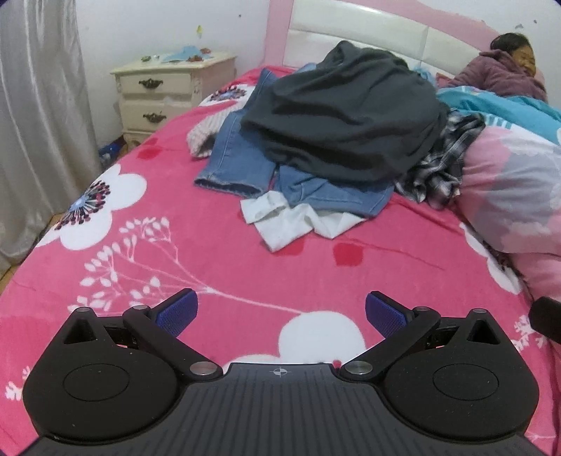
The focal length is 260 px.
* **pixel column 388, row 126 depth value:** 16.0 inches
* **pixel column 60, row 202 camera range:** 37.4 inches
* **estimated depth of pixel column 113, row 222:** 14.2 inches
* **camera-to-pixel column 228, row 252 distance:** 14.1 inches
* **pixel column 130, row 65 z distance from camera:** 38.4 inches
